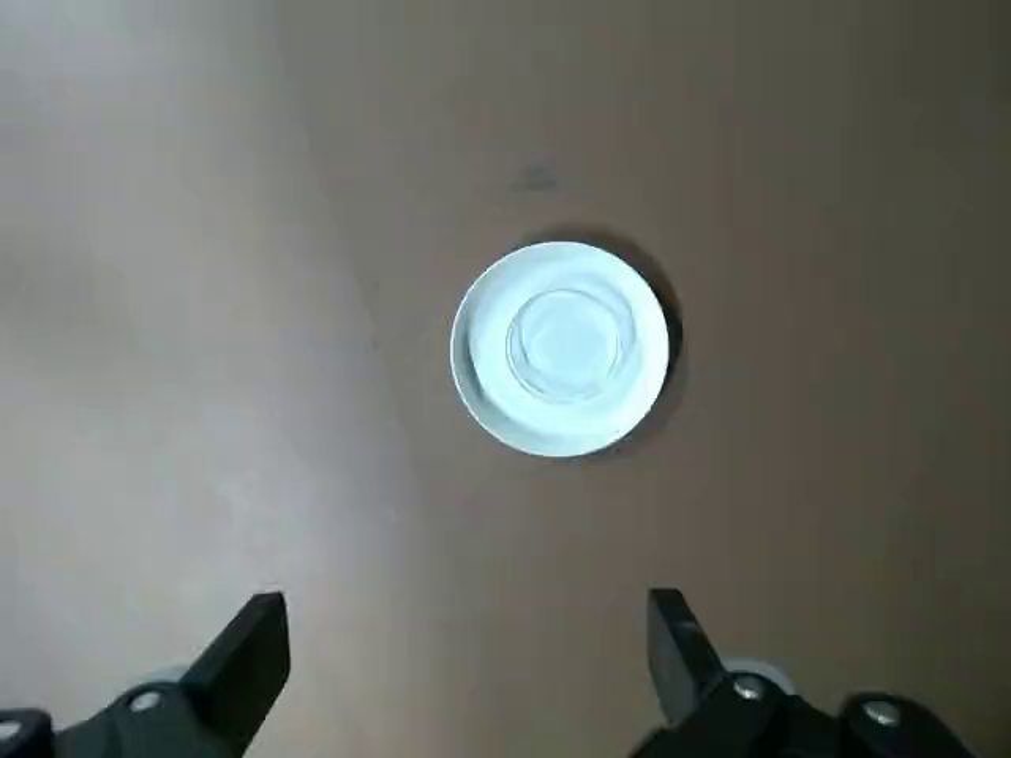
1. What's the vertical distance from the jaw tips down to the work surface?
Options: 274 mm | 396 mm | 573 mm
396 mm
